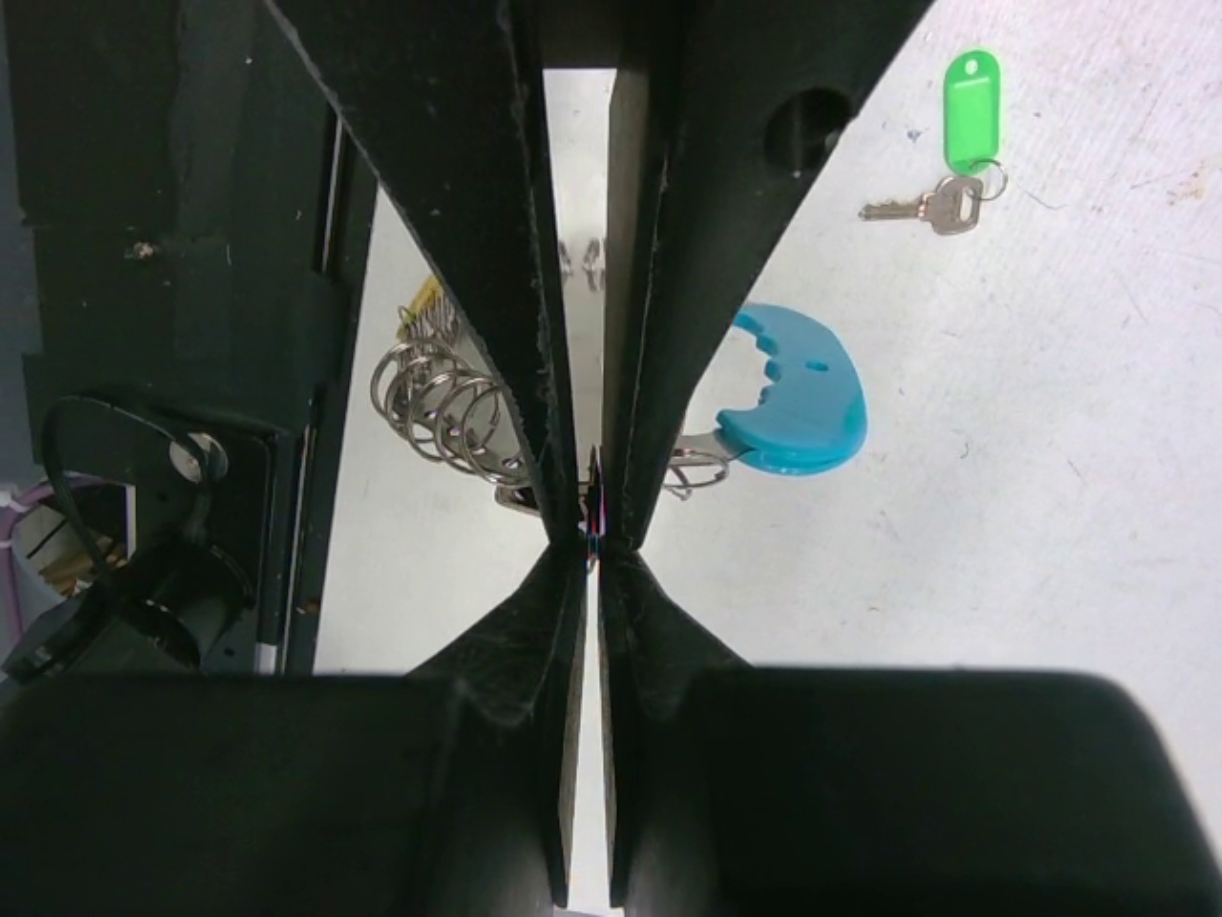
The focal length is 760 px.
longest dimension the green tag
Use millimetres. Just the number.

49

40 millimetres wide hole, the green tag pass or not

Yes

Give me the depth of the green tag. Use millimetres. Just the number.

312

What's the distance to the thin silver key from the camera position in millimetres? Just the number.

337

